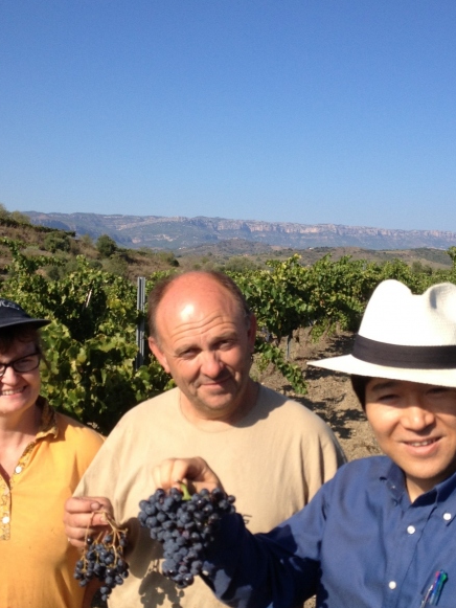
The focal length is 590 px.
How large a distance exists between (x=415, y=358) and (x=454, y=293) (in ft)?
0.81

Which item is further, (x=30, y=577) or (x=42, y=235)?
(x=42, y=235)

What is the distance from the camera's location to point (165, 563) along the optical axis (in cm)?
136

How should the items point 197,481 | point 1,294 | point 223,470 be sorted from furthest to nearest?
1. point 1,294
2. point 223,470
3. point 197,481

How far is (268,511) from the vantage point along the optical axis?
5.85ft

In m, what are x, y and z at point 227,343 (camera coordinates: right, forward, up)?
(0.00, 1.85, -0.13)

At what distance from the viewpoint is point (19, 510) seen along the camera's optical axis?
200cm

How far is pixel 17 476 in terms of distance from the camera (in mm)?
2046

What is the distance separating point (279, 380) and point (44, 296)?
6240 mm

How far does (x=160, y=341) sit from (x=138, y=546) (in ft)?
2.20

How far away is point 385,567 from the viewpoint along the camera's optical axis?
142 cm

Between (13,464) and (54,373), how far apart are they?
86.2 inches

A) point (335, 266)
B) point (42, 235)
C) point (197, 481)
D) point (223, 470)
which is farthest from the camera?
point (42, 235)

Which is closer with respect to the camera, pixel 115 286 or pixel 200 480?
pixel 200 480

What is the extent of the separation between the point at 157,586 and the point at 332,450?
2.34 ft

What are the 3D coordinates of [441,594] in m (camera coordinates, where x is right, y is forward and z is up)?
(0.49, 1.30, -0.67)

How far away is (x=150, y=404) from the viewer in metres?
2.02

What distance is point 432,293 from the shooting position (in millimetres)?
1482

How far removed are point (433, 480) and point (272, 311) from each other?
12.3 meters

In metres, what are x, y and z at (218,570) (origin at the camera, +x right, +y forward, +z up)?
(-0.03, 1.47, -0.70)

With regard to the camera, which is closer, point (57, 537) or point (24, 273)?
point (57, 537)

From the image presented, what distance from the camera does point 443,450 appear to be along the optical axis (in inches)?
54.3

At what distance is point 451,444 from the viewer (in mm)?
1383
